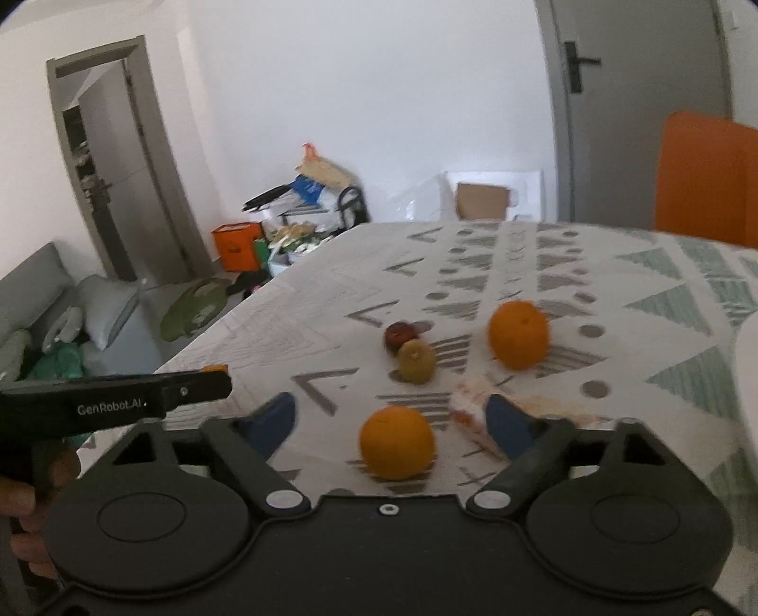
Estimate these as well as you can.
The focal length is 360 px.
- Can I get the width of the brown-green fruit seen at [417, 358]? Use a full sentence.
- Edge to edge, the brown-green fruit seen at [417, 358] spans 0.024 metres.
- What's the camera's distance to the brown-green fruit seen at [417, 358]? Use a full sentence.
- Measured from the camera, the brown-green fruit seen at [417, 358] is 0.220 metres away.
- How far away does the small orange fruit seen at [519, 330] sit from the point where this was shot? Use a full sentence.
- The camera is separated from the small orange fruit seen at [519, 330] by 0.205 metres.
